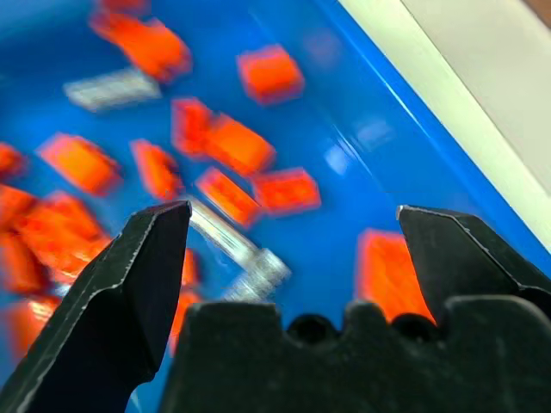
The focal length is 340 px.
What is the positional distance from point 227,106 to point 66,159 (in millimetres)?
95

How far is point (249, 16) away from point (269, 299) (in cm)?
18.4

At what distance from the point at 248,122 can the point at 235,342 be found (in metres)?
0.173

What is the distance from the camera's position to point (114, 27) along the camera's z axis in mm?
218

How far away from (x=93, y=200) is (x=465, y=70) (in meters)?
0.257

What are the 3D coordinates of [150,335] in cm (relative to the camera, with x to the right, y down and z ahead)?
(-2.4, 2.5, 6.6)

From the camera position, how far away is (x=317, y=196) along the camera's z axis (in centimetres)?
19.3

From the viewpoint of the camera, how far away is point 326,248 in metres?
0.185

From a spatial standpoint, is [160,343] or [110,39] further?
[110,39]

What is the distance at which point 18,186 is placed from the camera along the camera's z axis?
18.4 centimetres

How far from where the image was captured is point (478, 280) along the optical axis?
66 millimetres

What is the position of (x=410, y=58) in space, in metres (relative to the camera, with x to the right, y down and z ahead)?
(0.096, -0.102, 0.234)

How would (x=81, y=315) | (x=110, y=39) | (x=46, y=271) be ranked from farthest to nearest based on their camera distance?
(x=110, y=39), (x=46, y=271), (x=81, y=315)

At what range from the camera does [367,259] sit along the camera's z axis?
18.2 cm

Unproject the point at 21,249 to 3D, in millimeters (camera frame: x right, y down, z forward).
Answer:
(-126, 23, 169)

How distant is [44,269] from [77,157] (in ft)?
0.203

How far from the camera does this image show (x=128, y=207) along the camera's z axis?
0.601ft

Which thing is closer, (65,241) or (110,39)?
(65,241)

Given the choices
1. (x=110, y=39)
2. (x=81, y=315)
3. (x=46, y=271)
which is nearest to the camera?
(x=81, y=315)

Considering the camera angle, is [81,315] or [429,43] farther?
[429,43]

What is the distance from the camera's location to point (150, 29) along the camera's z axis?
0.720ft

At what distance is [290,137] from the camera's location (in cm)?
20.3

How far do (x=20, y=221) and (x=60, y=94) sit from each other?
0.082 metres
